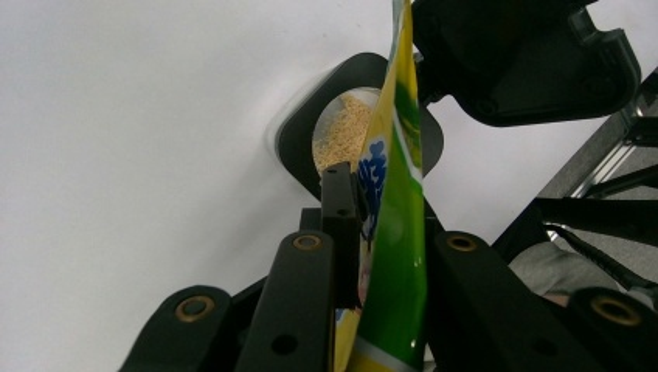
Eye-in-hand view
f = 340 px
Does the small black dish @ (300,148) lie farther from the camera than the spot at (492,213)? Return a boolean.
false
